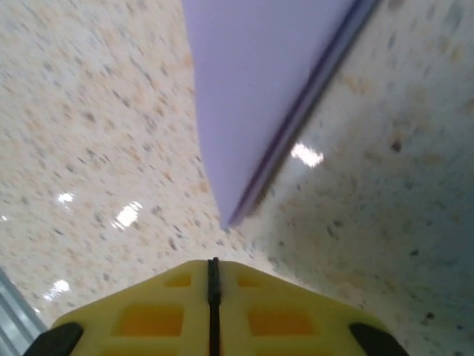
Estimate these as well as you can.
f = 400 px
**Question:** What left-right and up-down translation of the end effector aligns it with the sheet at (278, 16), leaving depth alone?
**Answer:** About 1.4 cm to the right and 5.6 cm up.

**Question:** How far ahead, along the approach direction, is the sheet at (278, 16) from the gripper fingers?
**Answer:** It's 2.2 cm.

